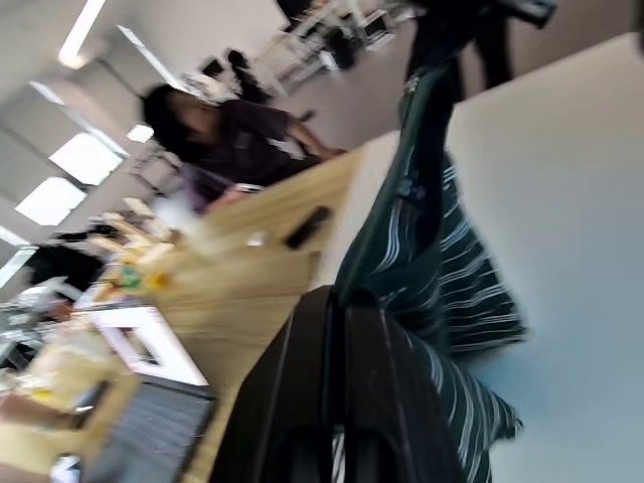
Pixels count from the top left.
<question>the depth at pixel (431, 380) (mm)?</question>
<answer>Approx. 62 millimetres</answer>
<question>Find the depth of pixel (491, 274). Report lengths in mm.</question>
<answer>Approx. 211 millimetres</answer>
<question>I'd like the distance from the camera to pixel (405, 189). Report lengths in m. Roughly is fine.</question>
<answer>Approx. 0.11 metres</answer>
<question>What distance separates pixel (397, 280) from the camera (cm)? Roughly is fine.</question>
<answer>Approx. 12 centimetres</answer>
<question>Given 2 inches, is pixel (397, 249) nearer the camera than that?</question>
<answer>No</answer>
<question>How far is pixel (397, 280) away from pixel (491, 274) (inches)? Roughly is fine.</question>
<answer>Approx. 5 inches</answer>
